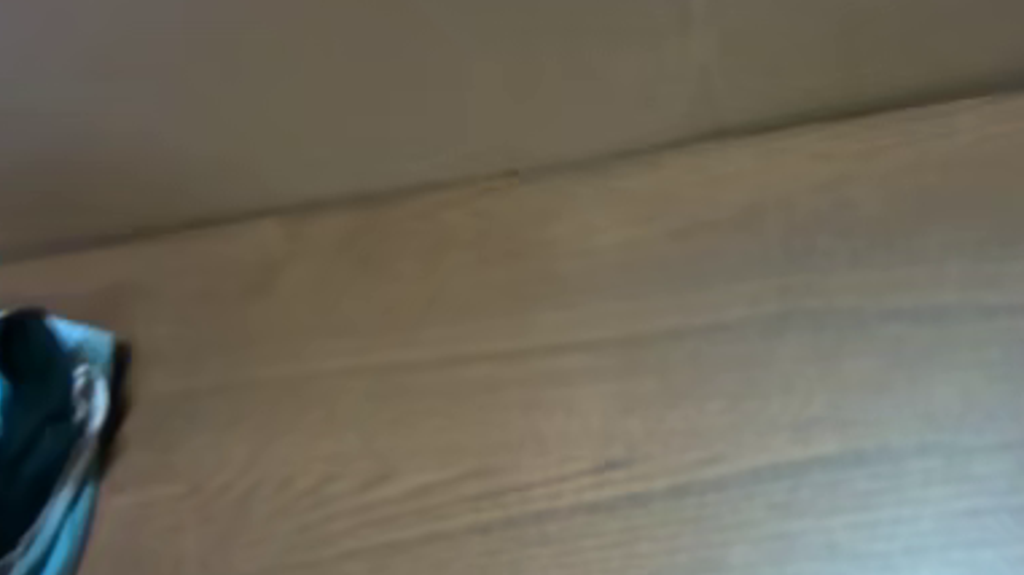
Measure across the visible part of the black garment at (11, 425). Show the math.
Actual size ≈ 17.2 cm
Edge pixels: (1, 317), (22, 534)
Size in the image = √((22 - 1)² + (534 - 317)²) = 218 px
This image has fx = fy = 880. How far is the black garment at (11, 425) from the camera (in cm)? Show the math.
Depth = focal length · actual size / size in the image = 880 · 17.2 / 218 = 69.4 cm
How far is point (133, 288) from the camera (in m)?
0.829
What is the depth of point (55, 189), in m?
0.776
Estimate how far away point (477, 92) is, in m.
0.628
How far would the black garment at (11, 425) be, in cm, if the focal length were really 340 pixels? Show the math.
Depth = focal length · actual size / size in the image = 340 · 17.2 / 218 = 26.8 cm
